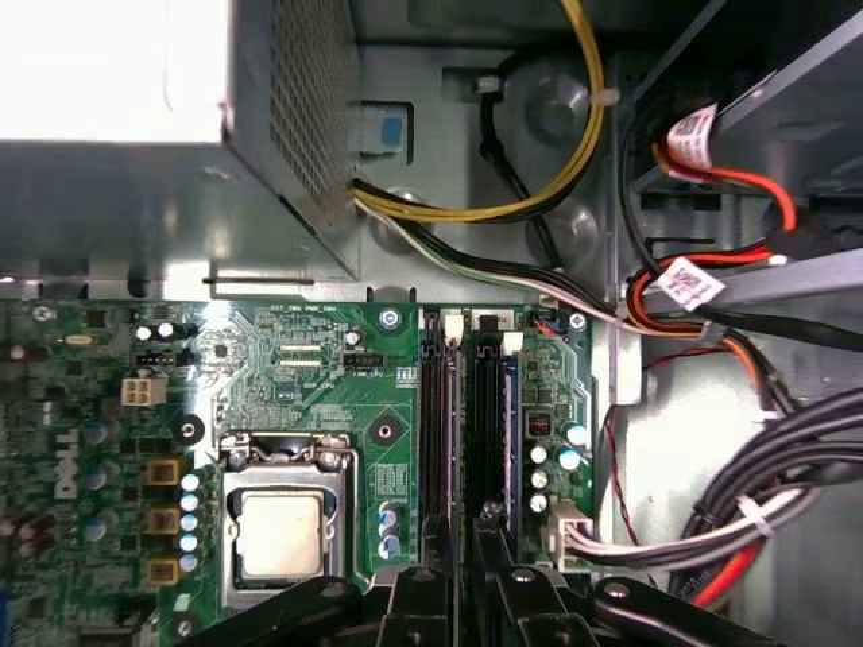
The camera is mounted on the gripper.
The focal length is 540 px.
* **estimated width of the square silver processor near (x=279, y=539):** 1.2 inches
